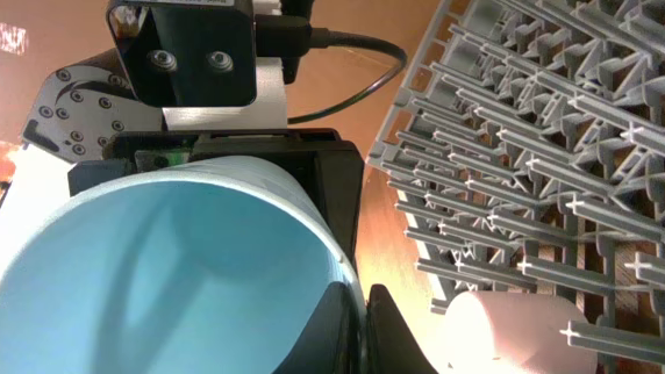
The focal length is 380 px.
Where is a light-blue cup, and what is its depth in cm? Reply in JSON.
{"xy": [166, 281], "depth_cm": 11.9}
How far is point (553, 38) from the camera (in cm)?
39.3
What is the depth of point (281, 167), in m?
0.156
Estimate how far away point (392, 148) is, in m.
0.559
